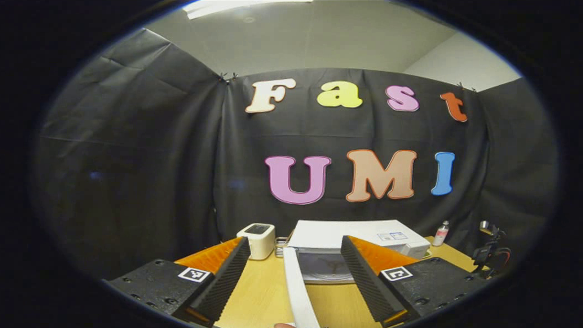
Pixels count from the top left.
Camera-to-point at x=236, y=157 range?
I'd estimate 73.6 centimetres.

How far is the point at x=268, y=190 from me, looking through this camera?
Depth: 72.0 centimetres.

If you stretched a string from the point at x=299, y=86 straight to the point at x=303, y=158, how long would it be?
Looks like 35.2 centimetres.

